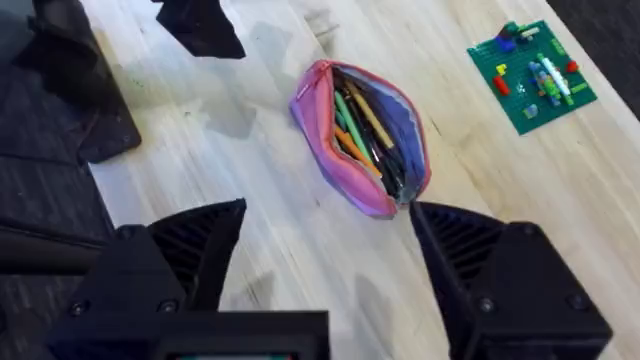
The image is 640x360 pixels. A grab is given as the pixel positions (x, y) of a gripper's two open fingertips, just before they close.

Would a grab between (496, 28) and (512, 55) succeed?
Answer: Yes

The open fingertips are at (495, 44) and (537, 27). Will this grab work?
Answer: Yes

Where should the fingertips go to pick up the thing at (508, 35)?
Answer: [[492, 33], [539, 37]]

